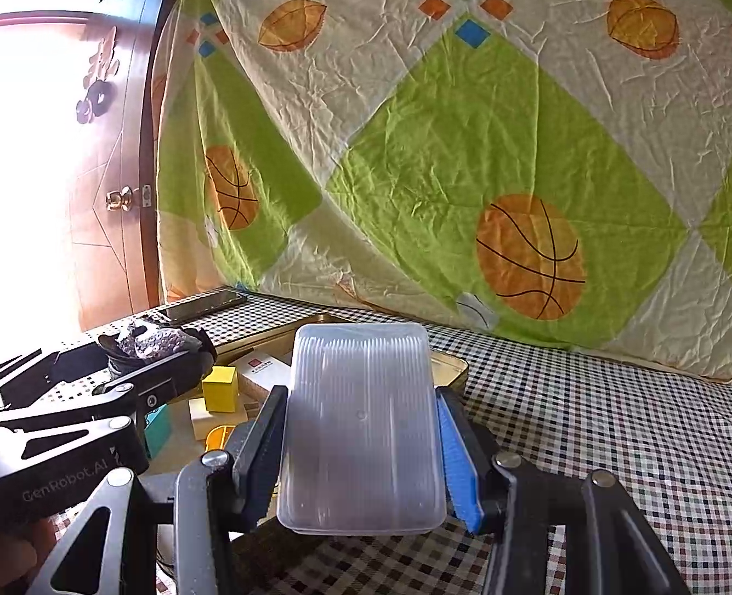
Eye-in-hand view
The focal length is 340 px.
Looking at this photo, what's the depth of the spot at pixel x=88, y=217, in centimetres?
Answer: about 80.6 centimeters
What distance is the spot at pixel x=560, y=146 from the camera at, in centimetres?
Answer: about 34.0 centimeters
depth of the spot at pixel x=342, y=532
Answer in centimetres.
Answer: about 8.5 centimeters
